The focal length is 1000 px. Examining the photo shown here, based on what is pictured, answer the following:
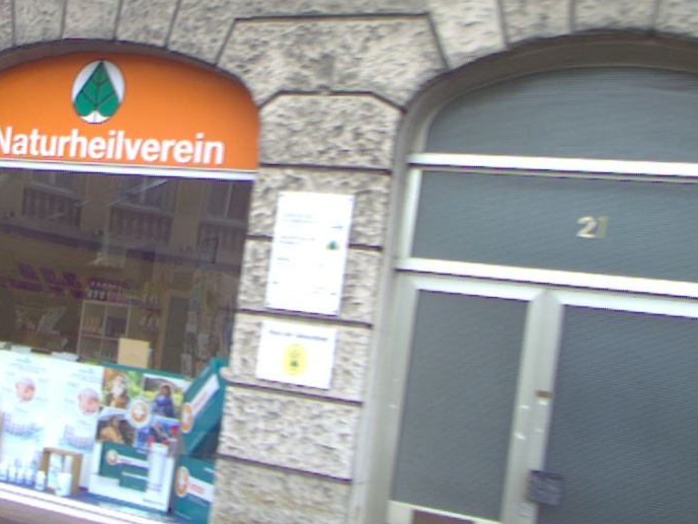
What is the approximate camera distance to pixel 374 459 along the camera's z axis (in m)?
5.34

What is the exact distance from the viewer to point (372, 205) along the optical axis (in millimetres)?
5254

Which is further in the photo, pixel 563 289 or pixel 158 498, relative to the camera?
pixel 158 498

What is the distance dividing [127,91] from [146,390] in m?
1.78

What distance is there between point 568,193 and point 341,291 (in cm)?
120

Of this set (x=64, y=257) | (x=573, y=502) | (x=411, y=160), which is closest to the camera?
(x=573, y=502)

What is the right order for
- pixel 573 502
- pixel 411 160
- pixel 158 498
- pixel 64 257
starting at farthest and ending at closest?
pixel 64 257 → pixel 158 498 → pixel 411 160 → pixel 573 502

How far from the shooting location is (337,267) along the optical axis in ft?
17.2

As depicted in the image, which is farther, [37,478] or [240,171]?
[37,478]

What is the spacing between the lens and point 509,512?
5.12 metres

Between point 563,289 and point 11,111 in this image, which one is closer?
point 563,289

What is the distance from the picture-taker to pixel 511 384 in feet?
17.1

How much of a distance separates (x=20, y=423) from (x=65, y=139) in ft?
6.35

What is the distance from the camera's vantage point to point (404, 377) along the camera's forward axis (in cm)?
540

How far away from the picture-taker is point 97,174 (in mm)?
6054

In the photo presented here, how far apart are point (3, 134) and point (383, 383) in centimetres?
295

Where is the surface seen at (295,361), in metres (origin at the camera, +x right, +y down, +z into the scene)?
(-0.29, 0.49, 5.22)

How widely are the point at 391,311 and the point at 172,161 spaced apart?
1597 mm

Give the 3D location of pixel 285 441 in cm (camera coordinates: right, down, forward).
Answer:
(-34, 90, 519)

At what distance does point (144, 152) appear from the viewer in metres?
5.97

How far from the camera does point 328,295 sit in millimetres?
5232

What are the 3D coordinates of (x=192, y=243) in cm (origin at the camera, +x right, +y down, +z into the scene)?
(-215, -25, 1357)

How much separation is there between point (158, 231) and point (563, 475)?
11022 mm
